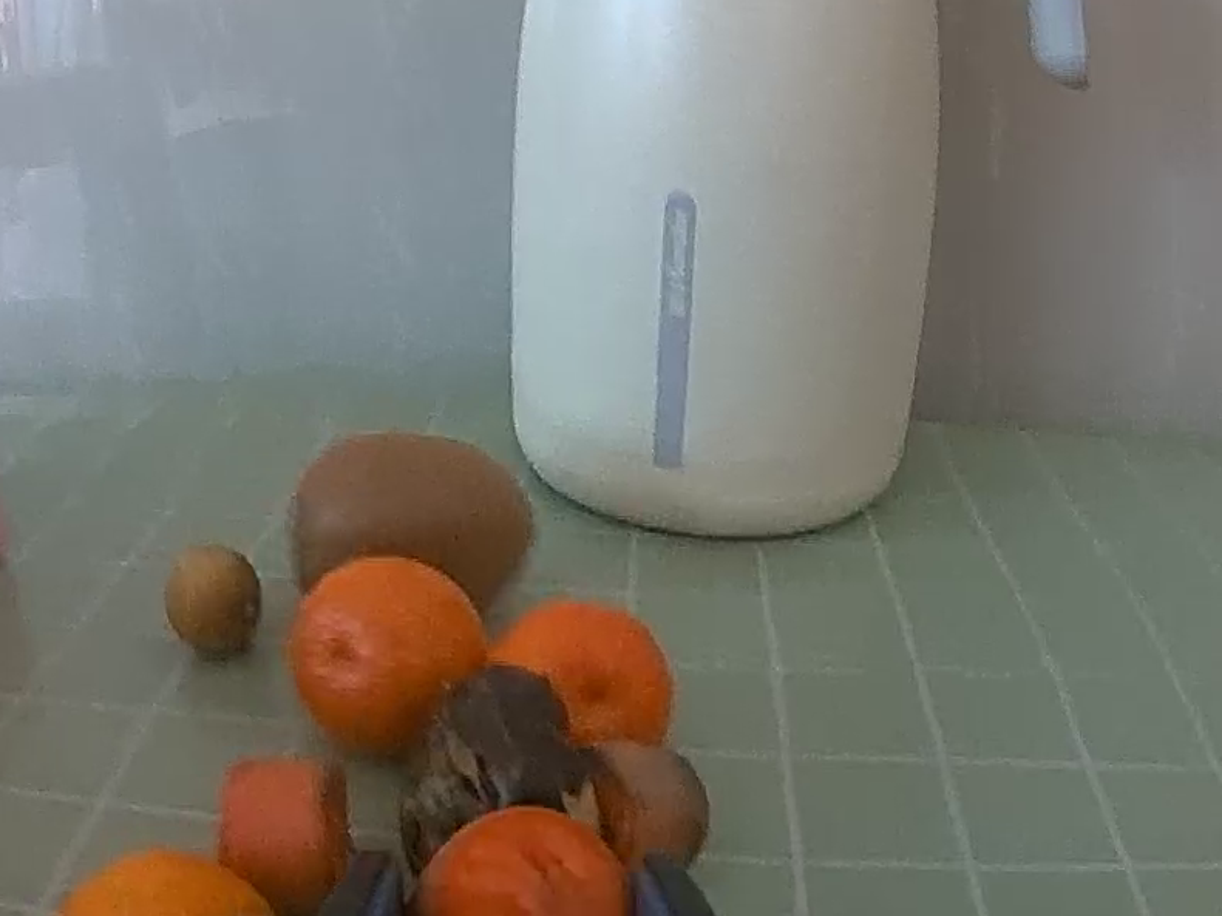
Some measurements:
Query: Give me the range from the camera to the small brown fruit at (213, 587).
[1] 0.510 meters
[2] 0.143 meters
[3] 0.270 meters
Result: [3]
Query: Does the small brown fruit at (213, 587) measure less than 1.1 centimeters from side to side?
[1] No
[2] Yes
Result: [1]
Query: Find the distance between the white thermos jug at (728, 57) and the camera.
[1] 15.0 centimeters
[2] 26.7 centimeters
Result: [2]
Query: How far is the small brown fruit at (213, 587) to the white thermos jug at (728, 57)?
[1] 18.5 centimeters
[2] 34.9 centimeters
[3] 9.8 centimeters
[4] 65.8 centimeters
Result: [1]
